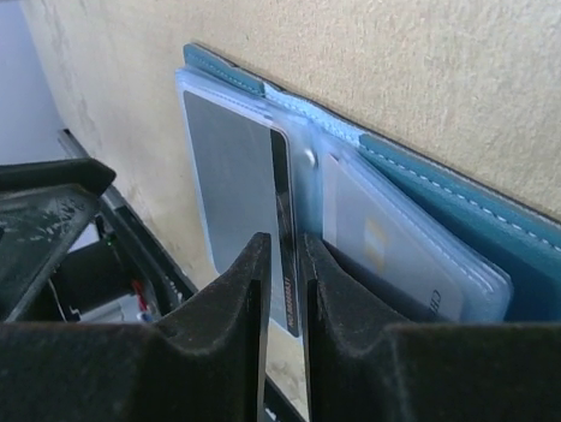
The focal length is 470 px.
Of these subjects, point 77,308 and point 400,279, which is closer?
point 400,279

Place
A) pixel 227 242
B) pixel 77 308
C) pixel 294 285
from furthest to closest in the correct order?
pixel 77 308 → pixel 227 242 → pixel 294 285

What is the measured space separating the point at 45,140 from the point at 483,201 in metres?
0.69

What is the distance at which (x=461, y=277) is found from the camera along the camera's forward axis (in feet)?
0.29

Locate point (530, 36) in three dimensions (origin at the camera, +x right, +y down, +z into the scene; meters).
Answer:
(0.039, -0.027, 0.070)

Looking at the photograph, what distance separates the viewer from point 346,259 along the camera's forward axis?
0.12m

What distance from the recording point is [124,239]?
0.43 m

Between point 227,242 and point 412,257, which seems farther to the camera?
point 227,242

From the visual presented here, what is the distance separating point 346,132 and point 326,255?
31mm

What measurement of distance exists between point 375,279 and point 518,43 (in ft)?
0.21

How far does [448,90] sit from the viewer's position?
0.287 feet

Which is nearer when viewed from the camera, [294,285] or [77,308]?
[294,285]

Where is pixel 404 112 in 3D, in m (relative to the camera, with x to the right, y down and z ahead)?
(0.026, -0.021, 0.099)

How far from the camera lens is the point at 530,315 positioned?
0.291 feet

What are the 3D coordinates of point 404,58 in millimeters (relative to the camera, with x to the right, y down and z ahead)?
(25, -31, 93)

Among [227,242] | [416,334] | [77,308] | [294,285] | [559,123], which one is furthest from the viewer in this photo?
[77,308]

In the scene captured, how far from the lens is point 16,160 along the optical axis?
65.5cm

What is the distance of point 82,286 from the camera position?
1.461 feet

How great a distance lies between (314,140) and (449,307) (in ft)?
0.18

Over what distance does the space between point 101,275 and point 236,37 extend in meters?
0.36

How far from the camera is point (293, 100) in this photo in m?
0.13

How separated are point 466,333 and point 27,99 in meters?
0.71

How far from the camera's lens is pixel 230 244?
0.622 feet
